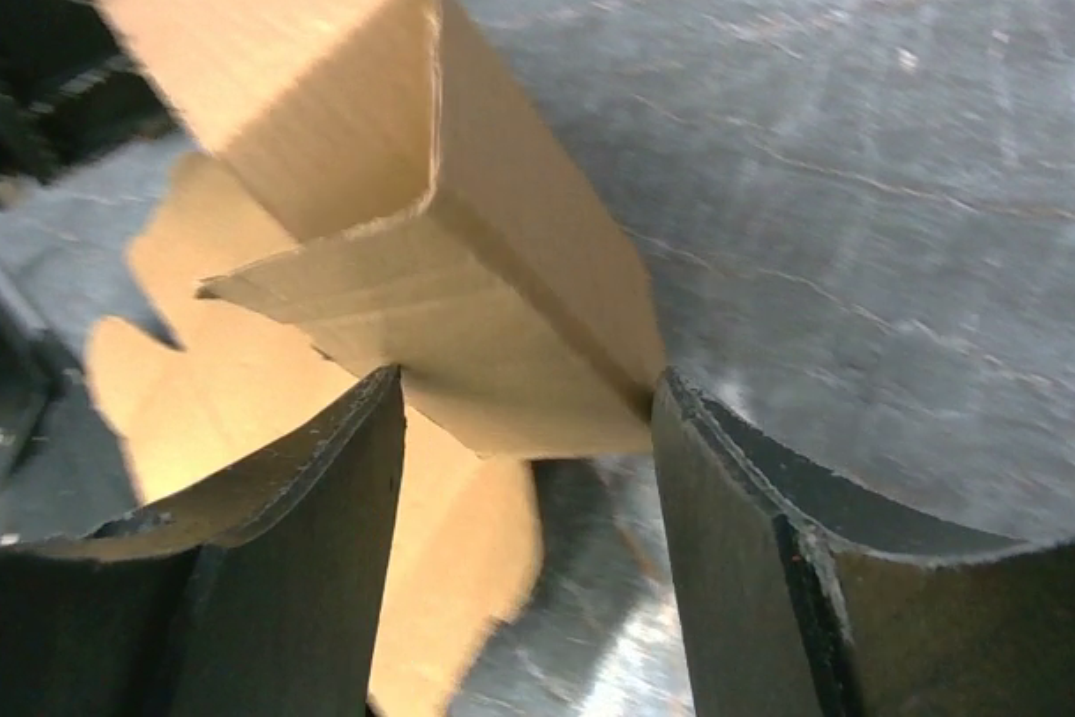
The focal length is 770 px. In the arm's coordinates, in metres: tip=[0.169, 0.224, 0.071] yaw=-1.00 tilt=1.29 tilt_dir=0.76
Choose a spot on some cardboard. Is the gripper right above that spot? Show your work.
Cardboard: at (452, 267)
Going straight down, the gripper lands at: (526, 381)
Error right in the image ≈ 0.013 m, ignoring height (the point only appears left of the landing spot because of the viewpoint)
Error up in the image ≈ 0.009 m
Image right, in the arm's axes = (cos(yaw), sin(yaw)) = (cos(-1.00), sin(-1.00)) = (0.540, -0.841)
Image up, in the arm's axes = (-sin(yaw), cos(yaw)) = (0.841, 0.540)
Move = error right × image right + error up × image up = 0.013 × (0.540, -0.841) + 0.009 × (0.841, 0.540) = (0.015, -0.006) m
New position = tip + move = (0.169, 0.224) + (0.015, -0.006) = (0.184, 0.218) m
Distance to move = √(0.015² + (-0.006)²) = 0.016 m
Lined up (within 0.02 m)? 0.016 < 0.02, so yes
